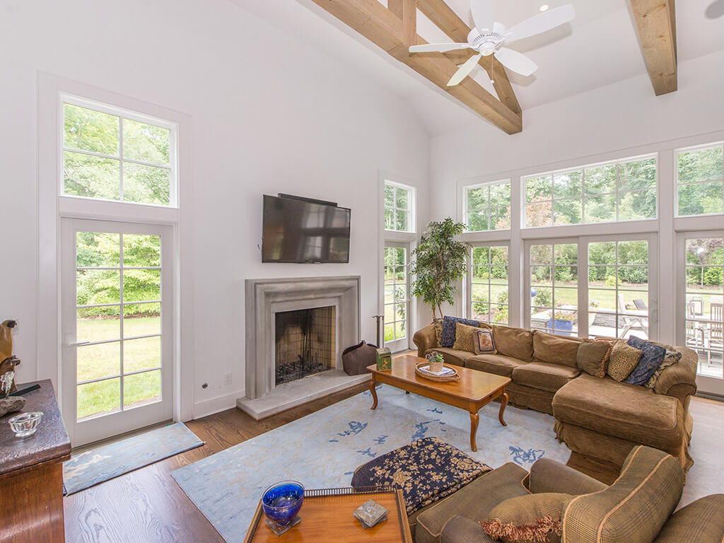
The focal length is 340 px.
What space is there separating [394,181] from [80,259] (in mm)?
4081

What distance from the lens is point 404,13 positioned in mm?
2867

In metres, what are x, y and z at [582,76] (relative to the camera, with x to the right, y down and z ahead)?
(2.76, -2.45, 4.27)

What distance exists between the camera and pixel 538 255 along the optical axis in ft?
16.3

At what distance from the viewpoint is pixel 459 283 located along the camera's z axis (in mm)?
5777

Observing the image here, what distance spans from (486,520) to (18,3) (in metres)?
4.15

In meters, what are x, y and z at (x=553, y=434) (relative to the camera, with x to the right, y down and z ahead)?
(1.68, 1.43, 2.99)

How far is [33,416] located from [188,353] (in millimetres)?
1636

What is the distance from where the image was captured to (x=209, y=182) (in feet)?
11.0

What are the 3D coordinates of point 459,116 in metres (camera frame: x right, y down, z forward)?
(1.56, -2.49, 5.47)

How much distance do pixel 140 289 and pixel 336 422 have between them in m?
2.18

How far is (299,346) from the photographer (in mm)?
4398

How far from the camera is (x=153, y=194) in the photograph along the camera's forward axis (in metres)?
3.08

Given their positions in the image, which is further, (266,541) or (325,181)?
(325,181)

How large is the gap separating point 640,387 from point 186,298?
13.6ft

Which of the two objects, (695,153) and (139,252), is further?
(695,153)

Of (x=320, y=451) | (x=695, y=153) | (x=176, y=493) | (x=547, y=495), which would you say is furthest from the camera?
(x=695, y=153)

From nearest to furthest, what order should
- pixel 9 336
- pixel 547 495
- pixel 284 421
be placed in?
pixel 547 495 < pixel 9 336 < pixel 284 421

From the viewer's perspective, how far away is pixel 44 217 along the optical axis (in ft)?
8.21

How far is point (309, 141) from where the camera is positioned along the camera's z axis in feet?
13.8

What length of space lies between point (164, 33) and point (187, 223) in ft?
5.51

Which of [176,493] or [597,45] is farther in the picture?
[597,45]

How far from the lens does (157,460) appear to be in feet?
8.45
